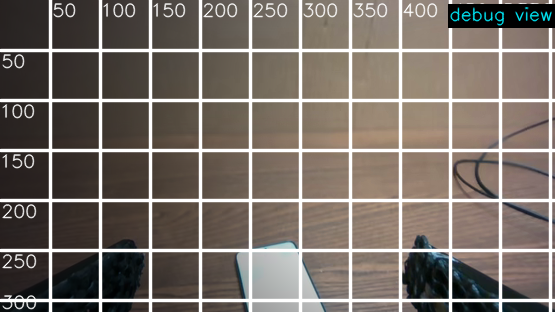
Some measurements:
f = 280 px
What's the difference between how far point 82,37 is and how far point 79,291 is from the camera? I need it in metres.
approx. 0.43 meters
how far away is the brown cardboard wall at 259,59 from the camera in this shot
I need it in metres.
approx. 0.57 meters
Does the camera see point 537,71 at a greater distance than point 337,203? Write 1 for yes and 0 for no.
1
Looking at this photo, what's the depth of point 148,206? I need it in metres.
approx. 0.41 meters
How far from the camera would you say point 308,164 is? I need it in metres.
approx. 0.53 meters
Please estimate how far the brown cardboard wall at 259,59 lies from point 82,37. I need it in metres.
approx. 0.32 meters
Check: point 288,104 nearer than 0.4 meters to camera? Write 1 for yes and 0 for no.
0
